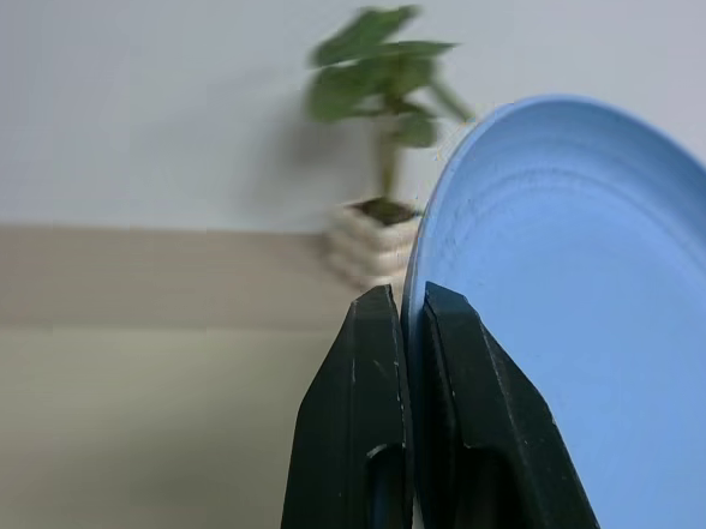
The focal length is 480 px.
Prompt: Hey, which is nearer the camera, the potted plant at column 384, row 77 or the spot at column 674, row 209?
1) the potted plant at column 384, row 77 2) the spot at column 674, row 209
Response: 2) the spot at column 674, row 209

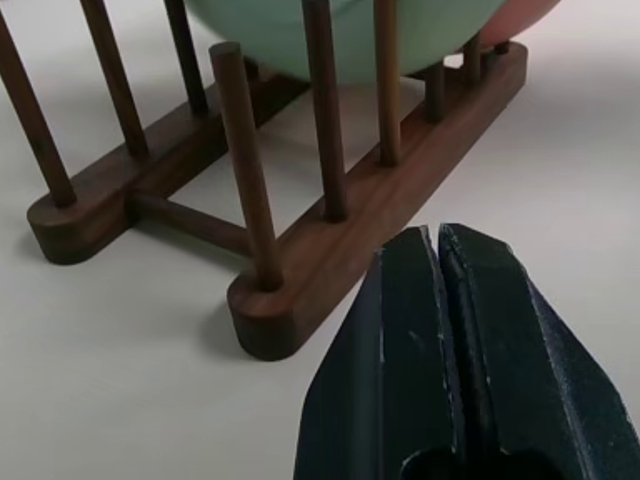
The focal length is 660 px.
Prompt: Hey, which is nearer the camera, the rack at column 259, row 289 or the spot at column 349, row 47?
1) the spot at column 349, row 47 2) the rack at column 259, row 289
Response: 2) the rack at column 259, row 289

